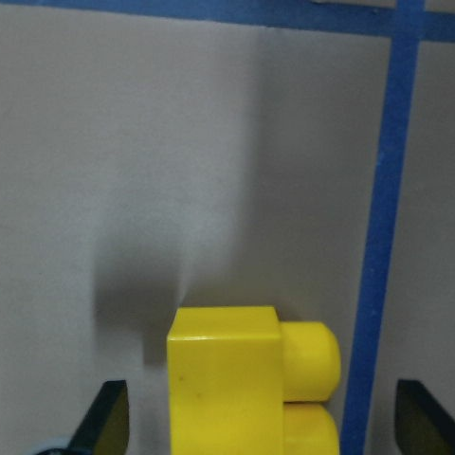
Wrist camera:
the yellow block fingertip range: 0.9 inches.
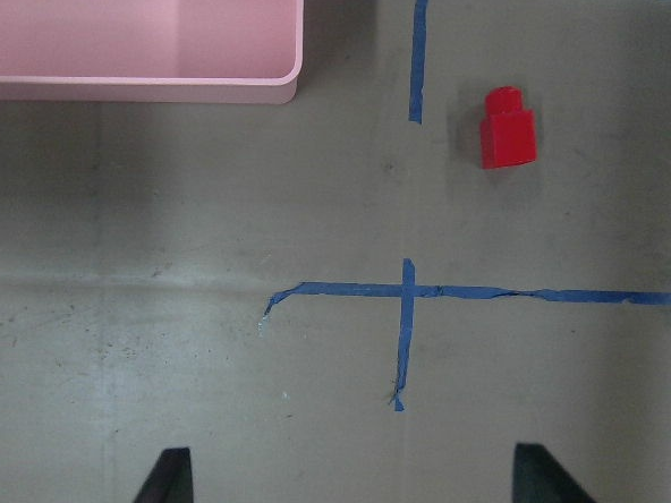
the red block fingertip range: 12.0 inches.
